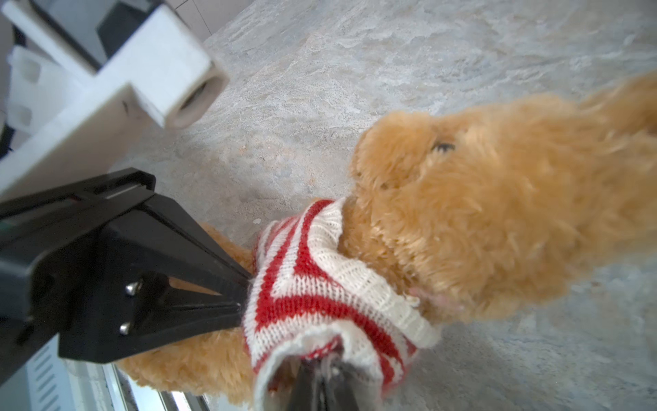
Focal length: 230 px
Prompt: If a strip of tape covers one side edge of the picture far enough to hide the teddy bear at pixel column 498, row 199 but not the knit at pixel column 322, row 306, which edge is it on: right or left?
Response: right

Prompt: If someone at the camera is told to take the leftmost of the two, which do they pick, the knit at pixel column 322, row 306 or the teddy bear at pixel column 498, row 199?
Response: the knit

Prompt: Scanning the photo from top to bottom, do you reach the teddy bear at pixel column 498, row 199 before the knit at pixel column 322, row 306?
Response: yes

